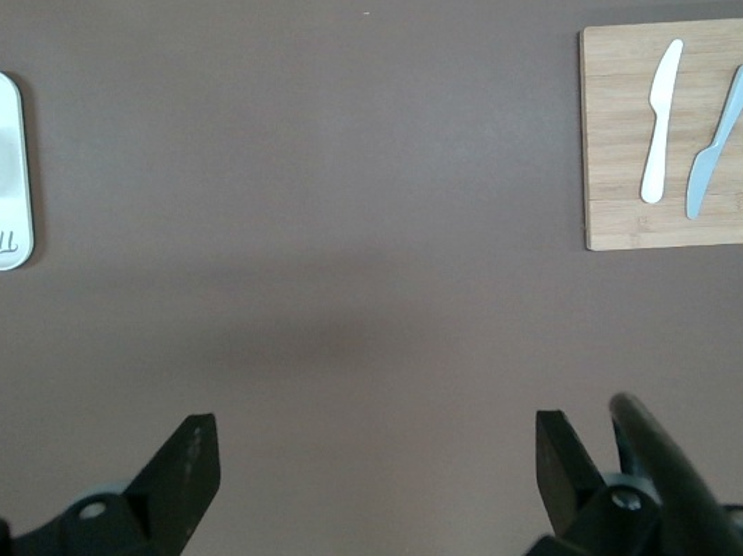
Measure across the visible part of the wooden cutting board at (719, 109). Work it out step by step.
True span: about 23.9 cm
Edge pixels: (715, 19), (726, 243)
Span in pixels = sqrt((726 - 715)^2 + (243 - 19)^2) = 224 px
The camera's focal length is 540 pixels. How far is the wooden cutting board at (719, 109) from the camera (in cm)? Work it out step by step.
Depth = focal length * true span / span in pixels = 540 * 23.9 / 224 = 57.6 cm
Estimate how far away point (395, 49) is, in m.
0.58
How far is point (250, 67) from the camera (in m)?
0.59
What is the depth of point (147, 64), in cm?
58.8
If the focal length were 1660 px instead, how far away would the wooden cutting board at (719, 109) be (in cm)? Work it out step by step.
Depth = focal length * true span / span in pixels = 1660 * 23.9 / 224 = 177.1 cm
